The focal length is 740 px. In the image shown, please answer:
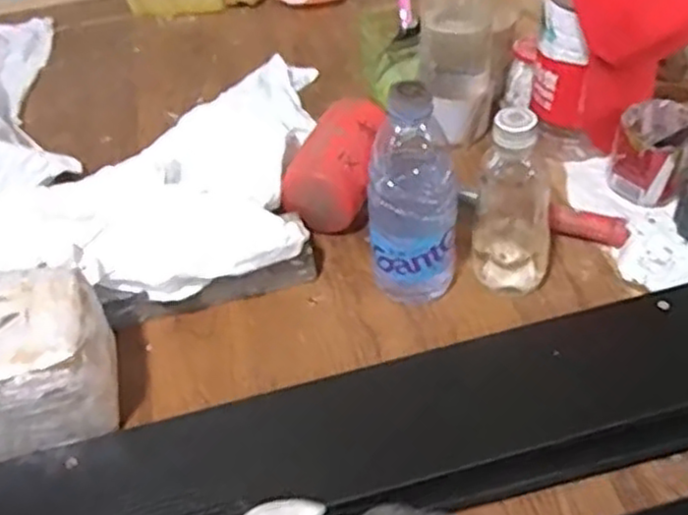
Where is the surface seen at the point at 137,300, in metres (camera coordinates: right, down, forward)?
(-0.174, 0.036, 0.618)

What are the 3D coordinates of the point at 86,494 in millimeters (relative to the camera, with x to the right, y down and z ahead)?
(-172, 159, 494)

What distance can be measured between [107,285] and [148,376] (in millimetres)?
83

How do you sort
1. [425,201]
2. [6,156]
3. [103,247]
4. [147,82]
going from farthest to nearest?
[147,82], [6,156], [103,247], [425,201]

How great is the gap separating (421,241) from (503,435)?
0.163 m

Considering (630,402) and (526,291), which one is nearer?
(630,402)

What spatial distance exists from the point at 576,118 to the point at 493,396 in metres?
0.320

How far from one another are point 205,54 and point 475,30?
0.384 metres

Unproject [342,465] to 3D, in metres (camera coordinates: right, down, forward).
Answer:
(-0.001, 0.142, 0.502)

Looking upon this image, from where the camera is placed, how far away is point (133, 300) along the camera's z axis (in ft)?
2.022

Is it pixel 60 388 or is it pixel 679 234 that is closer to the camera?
pixel 60 388

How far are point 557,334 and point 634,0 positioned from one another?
277mm

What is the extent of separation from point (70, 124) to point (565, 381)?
64.7 centimetres

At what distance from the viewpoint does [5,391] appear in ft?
1.602

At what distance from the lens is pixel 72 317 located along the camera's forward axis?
0.515 m

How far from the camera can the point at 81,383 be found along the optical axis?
50.5 cm

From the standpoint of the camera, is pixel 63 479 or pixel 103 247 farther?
pixel 103 247

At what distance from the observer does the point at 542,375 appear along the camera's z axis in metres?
0.522

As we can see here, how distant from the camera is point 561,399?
1.667 ft

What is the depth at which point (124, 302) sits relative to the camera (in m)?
0.622

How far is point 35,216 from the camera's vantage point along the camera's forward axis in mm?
645

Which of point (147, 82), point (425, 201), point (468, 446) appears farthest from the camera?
point (147, 82)

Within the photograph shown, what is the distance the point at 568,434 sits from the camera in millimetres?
489
